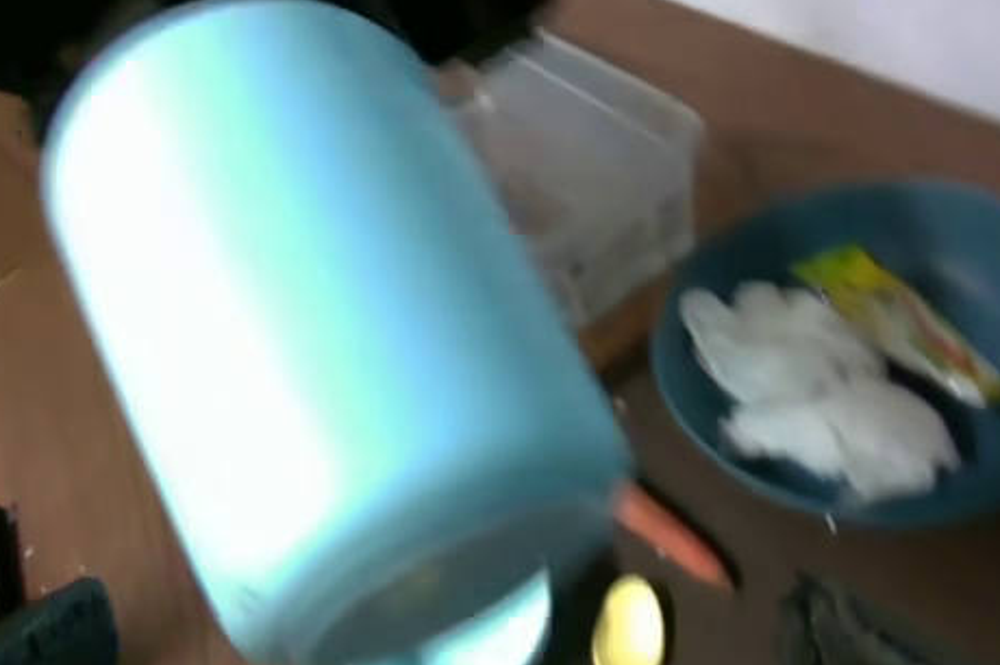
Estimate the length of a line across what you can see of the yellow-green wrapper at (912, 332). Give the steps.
Physical size ~ 12.3 cm
Endpoints: (818, 254), (999, 404)
Size in pixels = sqrt((999 - 818)**2 + (404 - 254)**2) = 235 px
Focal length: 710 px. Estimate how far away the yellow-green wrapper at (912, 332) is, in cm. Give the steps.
Depth = focal length * physical size / size in pixels = 710 * 12.3 / 235 = 37.2 cm
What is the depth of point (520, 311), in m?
0.099
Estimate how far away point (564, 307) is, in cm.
44.3
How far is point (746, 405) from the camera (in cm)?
37.5
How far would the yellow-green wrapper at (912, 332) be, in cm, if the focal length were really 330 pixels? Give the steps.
Depth = focal length * physical size / size in pixels = 330 * 12.3 / 235 = 17.3 cm
